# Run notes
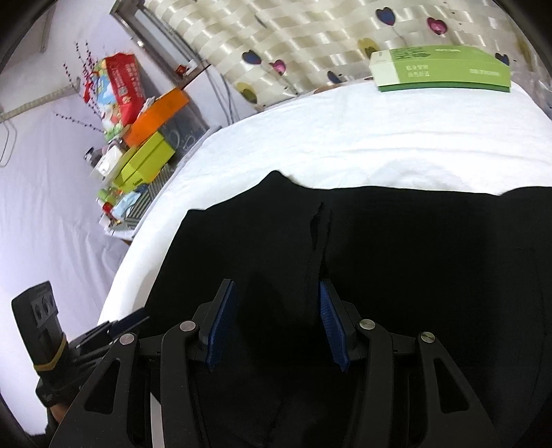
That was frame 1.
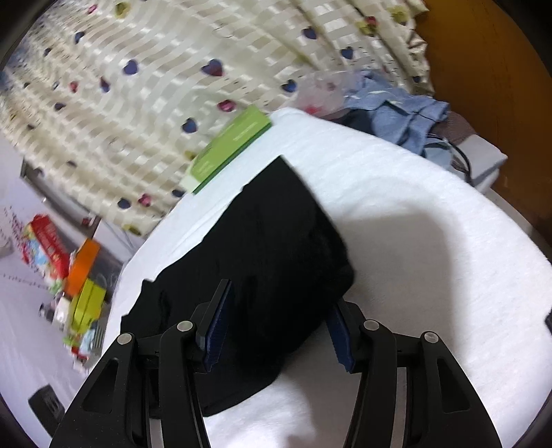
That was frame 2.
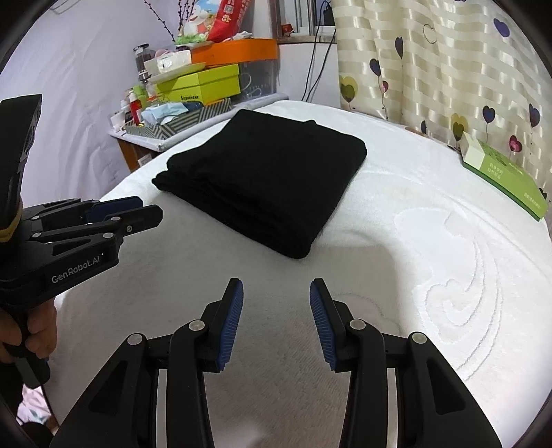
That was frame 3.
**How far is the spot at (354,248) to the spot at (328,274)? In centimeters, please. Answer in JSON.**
{"value_cm": 3.4}

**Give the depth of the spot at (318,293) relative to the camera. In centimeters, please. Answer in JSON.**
{"value_cm": 9.9}

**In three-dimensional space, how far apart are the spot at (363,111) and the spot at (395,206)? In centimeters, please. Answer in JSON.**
{"value_cm": 38.3}

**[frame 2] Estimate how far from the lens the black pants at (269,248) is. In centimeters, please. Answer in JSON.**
{"value_cm": 15.8}

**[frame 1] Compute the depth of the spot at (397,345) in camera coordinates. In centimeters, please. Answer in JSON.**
{"value_cm": 6.6}

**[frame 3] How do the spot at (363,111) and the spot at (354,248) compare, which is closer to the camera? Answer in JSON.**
{"value": "spot at (354,248)"}

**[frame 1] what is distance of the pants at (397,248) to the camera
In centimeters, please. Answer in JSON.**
{"value_cm": 10.2}

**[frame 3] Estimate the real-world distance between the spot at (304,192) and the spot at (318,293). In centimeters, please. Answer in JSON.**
{"value_cm": 11.3}

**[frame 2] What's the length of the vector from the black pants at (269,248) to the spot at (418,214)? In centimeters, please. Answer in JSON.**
{"value_cm": 10.9}

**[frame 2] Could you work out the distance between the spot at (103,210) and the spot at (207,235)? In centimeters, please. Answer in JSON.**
{"value_cm": 54.9}

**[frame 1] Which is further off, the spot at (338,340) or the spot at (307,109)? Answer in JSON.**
{"value": "spot at (307,109)"}

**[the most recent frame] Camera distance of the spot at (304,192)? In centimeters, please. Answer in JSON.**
{"value_cm": 19.0}

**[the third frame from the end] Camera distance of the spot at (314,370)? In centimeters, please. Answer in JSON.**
{"value_cm": 9.2}

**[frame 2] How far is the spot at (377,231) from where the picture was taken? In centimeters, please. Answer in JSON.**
{"value_cm": 12.9}

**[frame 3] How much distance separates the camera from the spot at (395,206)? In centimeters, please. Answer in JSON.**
{"value_cm": 19.9}

